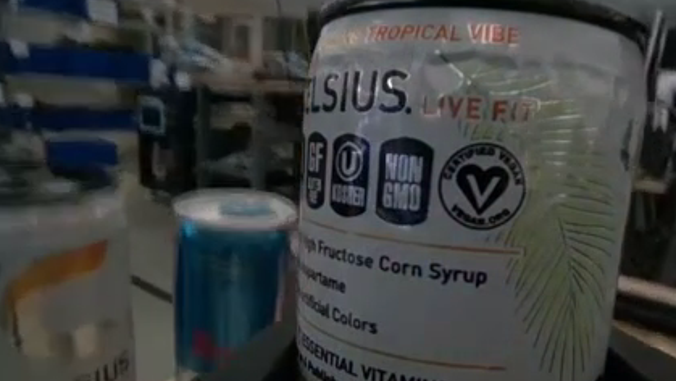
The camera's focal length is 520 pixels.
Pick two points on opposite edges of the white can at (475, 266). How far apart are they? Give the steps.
True size ≈ 4.8 cm
Opposite edges: (300, 258), (616, 274)
Size in the image = √((616 − 300)² + (274 − 258)²) = 316 px
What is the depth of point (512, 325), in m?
0.072
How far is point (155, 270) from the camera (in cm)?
273.6
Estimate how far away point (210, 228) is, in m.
0.202
